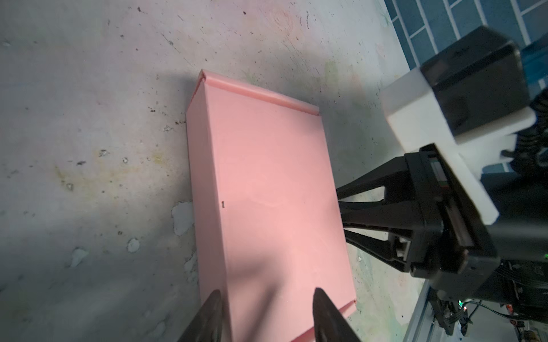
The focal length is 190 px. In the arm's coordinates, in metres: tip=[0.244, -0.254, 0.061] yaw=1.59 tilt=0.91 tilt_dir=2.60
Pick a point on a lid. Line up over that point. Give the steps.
Lid: pixel (267, 192)
Going straight down, the gripper lands at: (256, 295)
Offset right in the image ≈ 0.007 m
Offset up in the image ≈ 0.052 m
Image right, in the arm's axes = (cos(yaw), sin(yaw)) = (cos(1.59), sin(1.59)) = (-0.019, 1.000)
Image up, in the arm's axes = (-sin(yaw), cos(yaw)) = (-1.000, -0.019)
Move = offset right · image right + offset up · image up = 0.007 · (-0.019, 1.000) + 0.052 · (-1.000, -0.019) = (-0.052, 0.006) m
Target = tip + move = (0.244, -0.254) + (-0.052, 0.006) = (0.192, -0.248) m
Length of the move = √((-0.052)² + 0.006²) = 0.052 m
Already lined up (within 0.02 m)? 0.052 ≥ 0.02, so no
